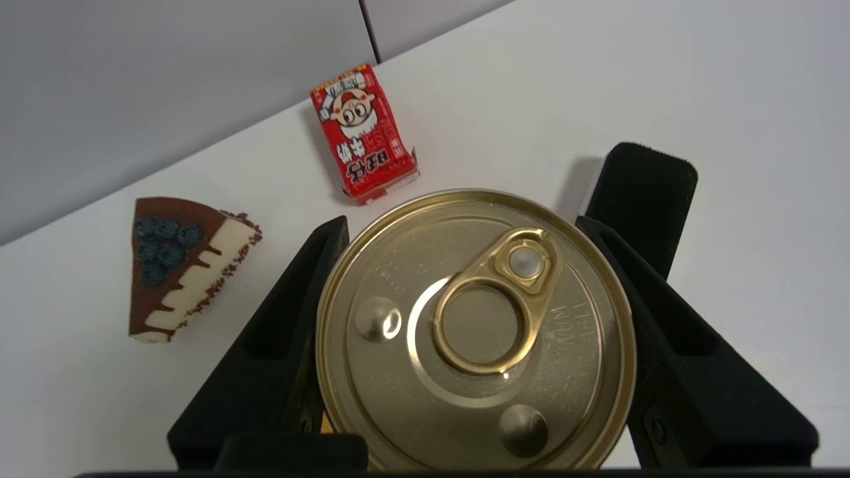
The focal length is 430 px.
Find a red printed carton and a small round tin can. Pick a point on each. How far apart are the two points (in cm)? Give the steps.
Red printed carton: pixel (376, 163), depth ~ 29.3 cm
Small round tin can: pixel (476, 332), depth ~ 8.5 cm
Offset across the image ~ 8.3 cm
Depth offset = 29.3 - 8.5 = 20.8 cm
Straight-line distance = sqrt(offset across the image**2 + depth offset**2) = sqrt(8.3**2 + 20.8**2) = 22.4 cm
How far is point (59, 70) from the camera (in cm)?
24.5
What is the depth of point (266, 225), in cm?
32.1
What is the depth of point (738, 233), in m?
0.29
